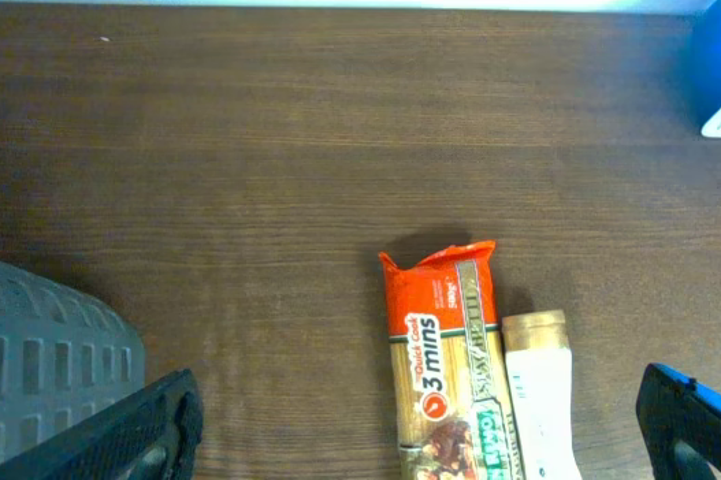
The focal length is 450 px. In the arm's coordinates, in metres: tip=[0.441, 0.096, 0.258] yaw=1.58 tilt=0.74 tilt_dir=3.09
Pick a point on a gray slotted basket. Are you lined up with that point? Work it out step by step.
Gray slotted basket: at (63, 350)
Spot straight below the gripper: (402, 370)
Error right in the image ~ -0.179 m
Error up in the image ~ 0.009 m
Image right, in the arm's axes = (cos(yaw), sin(yaw)) = (cos(1.58), sin(1.58)) = (-0.009, 1.000)
Image up, in the arm's axes = (-sin(yaw), cos(yaw)) = (-1.000, -0.009)
Move = error right * image right + error up * image up = -0.179 * (-0.009, 1.000) + 0.009 * (-1.000, -0.009) = (-0.007, -0.179) m
Goal = tip + move = (0.441, 0.096) + (-0.007, -0.179) = (0.434, -0.083) m
Distance to move = sqrt((-0.007)**2 + (-0.179)**2) = 0.179 m
Lined up (within 0.02 m)? 0.179 >= 0.02, so no
